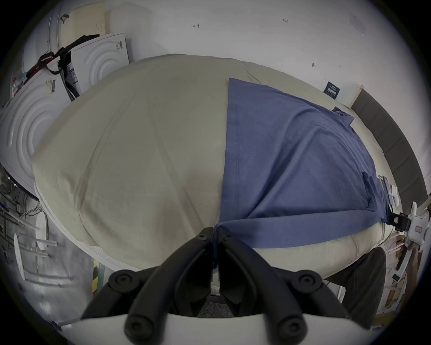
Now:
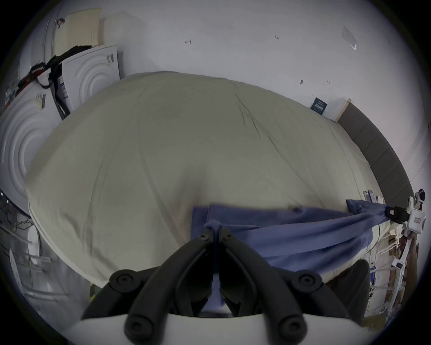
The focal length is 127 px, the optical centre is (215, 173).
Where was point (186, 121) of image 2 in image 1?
[189, 88]
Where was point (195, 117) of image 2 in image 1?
[199, 85]
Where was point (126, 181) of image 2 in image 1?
[124, 139]
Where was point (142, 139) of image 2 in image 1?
[145, 104]
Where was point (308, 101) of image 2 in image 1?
[321, 84]
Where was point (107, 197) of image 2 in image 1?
[105, 155]
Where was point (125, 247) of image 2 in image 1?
[112, 199]
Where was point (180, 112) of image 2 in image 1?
[184, 82]
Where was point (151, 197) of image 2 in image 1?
[146, 150]
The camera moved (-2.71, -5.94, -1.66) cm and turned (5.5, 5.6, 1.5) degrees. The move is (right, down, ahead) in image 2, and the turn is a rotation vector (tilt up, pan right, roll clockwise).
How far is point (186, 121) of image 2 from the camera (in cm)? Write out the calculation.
In image 1: (189, 88)
Lens distortion: too large to triangulate
Depth by eye ≈ 33.4 cm
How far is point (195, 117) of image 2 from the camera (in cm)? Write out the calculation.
In image 1: (199, 85)
Lens distortion: too large to triangulate
Depth by eye ≈ 35.2 cm
